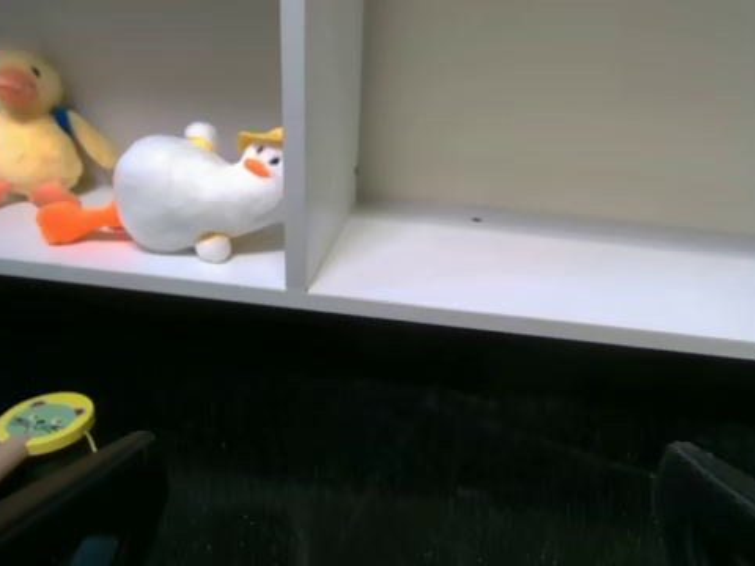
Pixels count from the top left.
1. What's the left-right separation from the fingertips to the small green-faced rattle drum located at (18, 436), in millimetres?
Roughly 229 mm to the left.
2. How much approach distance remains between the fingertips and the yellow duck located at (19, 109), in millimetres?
About 302 mm, forward only.
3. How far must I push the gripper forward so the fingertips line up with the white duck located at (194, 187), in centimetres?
21.5 cm forward.
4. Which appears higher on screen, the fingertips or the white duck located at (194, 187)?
The white duck located at (194, 187) is higher in the photo.
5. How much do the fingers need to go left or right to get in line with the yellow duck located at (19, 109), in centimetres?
About 31.2 cm to the left, I think.
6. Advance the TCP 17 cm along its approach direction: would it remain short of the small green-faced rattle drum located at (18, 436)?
No
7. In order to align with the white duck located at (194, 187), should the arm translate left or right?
Confirmed: left.
